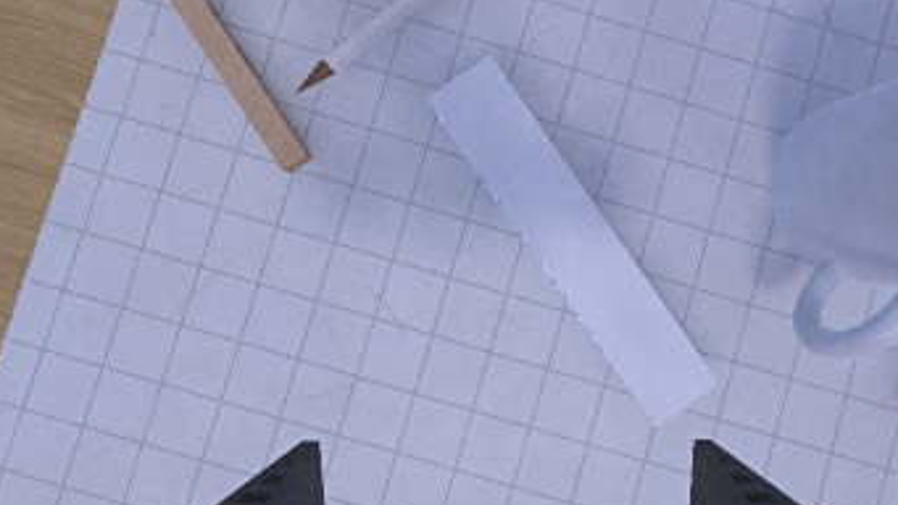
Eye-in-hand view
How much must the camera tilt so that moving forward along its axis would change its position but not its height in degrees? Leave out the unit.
87
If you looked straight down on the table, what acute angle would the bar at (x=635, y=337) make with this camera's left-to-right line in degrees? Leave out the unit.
55
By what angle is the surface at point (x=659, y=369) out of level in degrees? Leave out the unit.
0
